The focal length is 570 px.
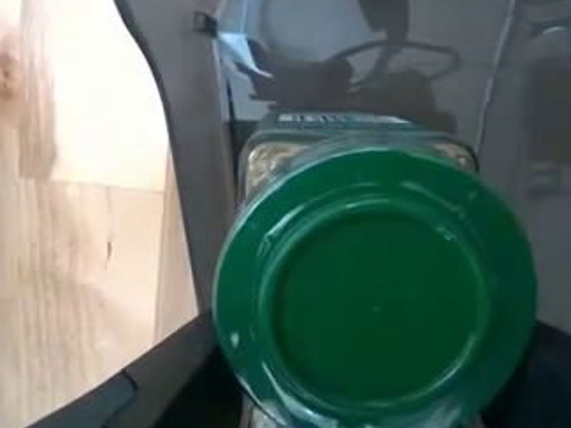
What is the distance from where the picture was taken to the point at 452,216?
0.071m

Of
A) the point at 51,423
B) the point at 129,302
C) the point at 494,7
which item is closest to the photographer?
the point at 51,423

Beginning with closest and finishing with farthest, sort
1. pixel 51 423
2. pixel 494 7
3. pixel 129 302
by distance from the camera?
pixel 51 423 < pixel 494 7 < pixel 129 302

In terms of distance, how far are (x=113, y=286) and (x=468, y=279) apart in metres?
0.146

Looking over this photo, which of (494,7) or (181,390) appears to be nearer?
(181,390)

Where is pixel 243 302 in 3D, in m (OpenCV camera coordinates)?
(-0.006, 0.012, 0.074)

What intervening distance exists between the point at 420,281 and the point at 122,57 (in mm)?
135

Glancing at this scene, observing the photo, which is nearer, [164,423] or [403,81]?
[164,423]

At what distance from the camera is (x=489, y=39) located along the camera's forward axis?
0.175 meters

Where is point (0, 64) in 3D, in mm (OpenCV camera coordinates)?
(-87, -46, 175)

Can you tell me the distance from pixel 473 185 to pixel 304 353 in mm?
30

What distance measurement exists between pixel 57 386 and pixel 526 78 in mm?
189

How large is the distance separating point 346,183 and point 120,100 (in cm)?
12.5

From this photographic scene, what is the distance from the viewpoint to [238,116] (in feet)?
0.589

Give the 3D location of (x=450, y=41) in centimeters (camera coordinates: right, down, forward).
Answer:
(5.1, -5.3, 17.5)

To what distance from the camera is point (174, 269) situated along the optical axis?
19.1cm

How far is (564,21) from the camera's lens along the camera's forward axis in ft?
0.570

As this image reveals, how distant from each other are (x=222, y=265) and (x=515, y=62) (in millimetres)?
140

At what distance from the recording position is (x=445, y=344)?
7.3 cm

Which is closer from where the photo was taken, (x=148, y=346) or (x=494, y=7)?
(x=494, y=7)

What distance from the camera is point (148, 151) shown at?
182 millimetres

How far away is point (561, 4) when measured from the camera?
0.173 meters

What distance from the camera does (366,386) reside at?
0.074 meters
